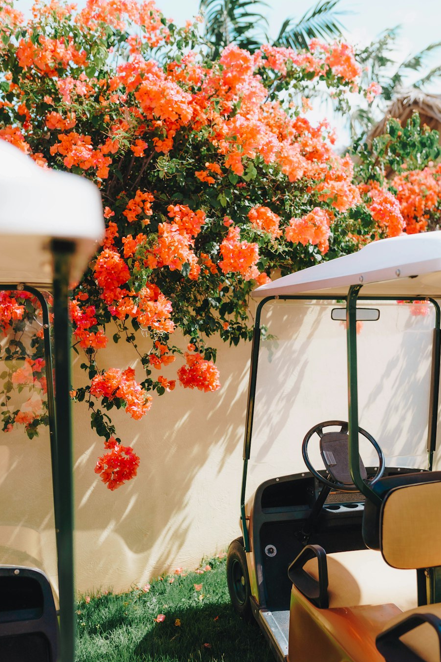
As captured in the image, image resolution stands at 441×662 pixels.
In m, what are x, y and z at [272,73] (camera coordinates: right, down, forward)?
(0.35, -1.74, 3.54)

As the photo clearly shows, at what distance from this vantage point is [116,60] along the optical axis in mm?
3212

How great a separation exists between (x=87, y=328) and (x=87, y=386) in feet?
1.26

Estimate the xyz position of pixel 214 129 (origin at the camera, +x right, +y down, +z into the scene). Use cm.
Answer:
(-3, -114, 296)

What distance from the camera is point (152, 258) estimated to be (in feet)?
9.00

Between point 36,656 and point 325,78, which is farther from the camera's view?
point 325,78

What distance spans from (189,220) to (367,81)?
8.10 meters

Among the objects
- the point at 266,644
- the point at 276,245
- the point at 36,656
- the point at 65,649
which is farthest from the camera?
the point at 276,245

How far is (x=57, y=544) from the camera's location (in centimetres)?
155

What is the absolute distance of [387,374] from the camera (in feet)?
8.65

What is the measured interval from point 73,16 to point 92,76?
55cm

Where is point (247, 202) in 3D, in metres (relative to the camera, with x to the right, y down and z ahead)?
(0.17, -0.79, 3.23)

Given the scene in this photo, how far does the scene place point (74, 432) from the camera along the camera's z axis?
125 inches

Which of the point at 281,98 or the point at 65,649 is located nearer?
the point at 65,649

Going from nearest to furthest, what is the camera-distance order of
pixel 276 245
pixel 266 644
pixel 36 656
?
1. pixel 36 656
2. pixel 266 644
3. pixel 276 245

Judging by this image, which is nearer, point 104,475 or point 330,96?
point 104,475

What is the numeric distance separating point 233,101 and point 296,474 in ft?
6.98

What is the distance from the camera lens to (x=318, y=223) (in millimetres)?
3027

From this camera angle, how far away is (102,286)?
9.14ft

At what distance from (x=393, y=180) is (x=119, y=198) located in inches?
109

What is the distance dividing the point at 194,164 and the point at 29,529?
86.4 inches

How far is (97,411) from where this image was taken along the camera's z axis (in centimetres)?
299

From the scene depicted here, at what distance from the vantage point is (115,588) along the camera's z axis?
3288 mm
